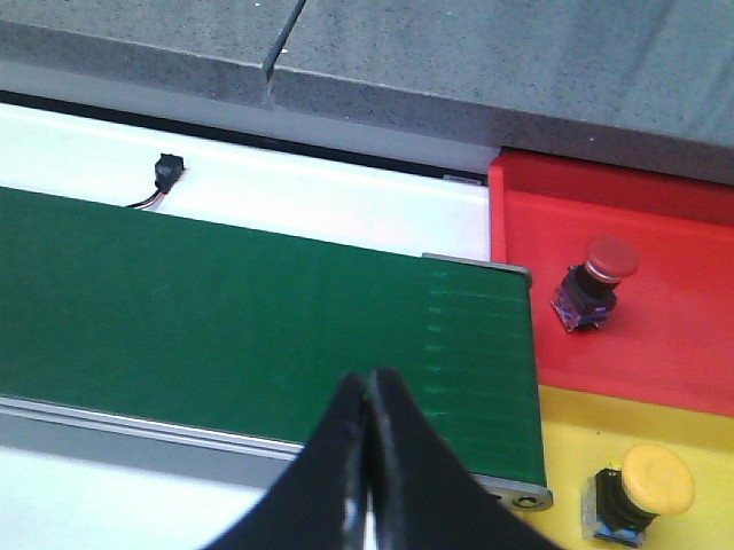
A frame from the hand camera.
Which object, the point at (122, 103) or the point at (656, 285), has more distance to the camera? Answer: point at (122, 103)
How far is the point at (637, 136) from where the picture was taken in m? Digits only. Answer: 0.475
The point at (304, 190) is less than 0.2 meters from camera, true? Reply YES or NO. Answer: NO.
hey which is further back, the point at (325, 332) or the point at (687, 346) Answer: point at (687, 346)
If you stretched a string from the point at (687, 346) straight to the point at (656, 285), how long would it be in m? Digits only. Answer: 0.060
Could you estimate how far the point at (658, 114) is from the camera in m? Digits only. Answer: 0.490
